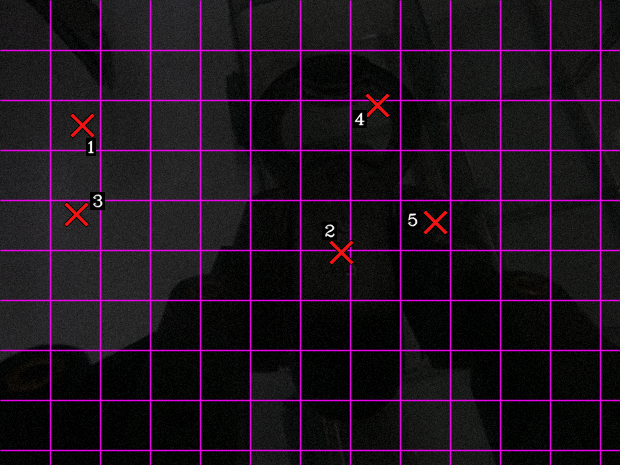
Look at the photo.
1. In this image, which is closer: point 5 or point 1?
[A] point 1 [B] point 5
[B]
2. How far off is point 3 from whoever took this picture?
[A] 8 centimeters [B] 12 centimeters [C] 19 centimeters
[C]
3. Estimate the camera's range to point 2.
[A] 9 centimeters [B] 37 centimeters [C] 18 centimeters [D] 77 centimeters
[A]
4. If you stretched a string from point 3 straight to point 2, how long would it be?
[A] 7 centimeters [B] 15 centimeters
[B]
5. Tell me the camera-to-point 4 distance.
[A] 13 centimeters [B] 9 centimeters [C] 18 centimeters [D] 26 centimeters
[C]
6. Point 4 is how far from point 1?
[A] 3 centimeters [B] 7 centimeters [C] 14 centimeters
[C]
